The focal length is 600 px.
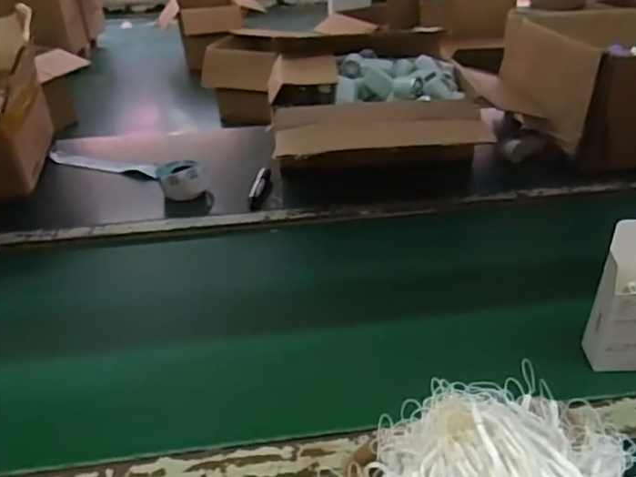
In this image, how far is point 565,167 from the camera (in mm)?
988

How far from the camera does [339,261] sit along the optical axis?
1.05m

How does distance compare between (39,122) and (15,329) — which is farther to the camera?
(39,122)

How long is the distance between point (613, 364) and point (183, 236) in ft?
1.98

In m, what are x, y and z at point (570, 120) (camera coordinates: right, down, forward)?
(0.409, -0.191, 0.941)

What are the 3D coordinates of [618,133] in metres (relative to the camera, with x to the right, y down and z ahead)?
(0.478, -0.168, 0.922)

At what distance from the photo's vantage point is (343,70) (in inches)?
43.16

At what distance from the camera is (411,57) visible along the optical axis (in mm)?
1085

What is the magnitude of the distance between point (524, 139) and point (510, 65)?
191 mm

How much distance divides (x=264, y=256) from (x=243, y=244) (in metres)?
0.04

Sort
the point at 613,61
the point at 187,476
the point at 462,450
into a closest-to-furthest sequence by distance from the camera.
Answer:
the point at 462,450 < the point at 187,476 < the point at 613,61

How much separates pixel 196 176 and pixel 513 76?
643mm

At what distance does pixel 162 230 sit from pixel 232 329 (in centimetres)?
25.3

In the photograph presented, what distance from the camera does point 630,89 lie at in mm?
879

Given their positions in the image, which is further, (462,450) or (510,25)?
(510,25)

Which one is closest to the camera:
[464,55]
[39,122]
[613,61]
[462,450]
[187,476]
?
[462,450]

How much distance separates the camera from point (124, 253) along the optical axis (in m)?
0.93

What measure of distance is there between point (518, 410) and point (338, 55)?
79.8 centimetres

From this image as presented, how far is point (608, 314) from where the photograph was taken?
0.56 m

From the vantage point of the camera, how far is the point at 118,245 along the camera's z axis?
0.92 m

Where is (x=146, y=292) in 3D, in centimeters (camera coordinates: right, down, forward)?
(-26.9, 8.6, 96.5)

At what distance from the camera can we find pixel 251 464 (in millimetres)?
528
